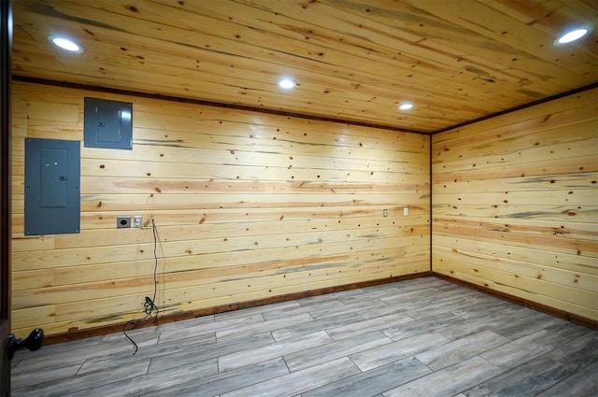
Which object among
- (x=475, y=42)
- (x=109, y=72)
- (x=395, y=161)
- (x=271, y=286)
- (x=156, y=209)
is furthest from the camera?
(x=395, y=161)

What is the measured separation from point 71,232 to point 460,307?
4.28 meters

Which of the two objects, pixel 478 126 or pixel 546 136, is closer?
pixel 546 136

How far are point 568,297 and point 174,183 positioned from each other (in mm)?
4459

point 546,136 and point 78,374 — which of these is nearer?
point 78,374

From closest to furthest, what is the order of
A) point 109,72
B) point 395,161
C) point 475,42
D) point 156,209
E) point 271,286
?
point 475,42
point 109,72
point 156,209
point 271,286
point 395,161

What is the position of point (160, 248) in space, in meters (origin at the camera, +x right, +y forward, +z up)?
(-1.50, 2.63, -0.54)

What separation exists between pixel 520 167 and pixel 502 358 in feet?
7.39

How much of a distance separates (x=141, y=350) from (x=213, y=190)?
165 centimetres

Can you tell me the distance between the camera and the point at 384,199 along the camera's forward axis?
3787 millimetres

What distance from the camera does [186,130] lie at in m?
2.73

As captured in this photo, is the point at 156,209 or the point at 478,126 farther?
the point at 478,126

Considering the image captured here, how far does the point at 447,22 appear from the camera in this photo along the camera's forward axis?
1.57 m

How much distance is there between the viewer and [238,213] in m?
2.94

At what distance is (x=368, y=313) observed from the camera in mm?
2818

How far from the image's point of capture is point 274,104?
114 inches

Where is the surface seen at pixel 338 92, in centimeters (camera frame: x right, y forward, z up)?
(42, 258, 113)

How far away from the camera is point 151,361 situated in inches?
79.5

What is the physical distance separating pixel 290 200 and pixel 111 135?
2.03 meters

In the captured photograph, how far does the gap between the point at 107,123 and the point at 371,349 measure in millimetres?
3308

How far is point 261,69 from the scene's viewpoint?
2121 mm

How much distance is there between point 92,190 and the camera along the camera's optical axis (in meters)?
2.40

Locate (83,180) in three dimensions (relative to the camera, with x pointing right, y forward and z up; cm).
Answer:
(-209, 237, 17)
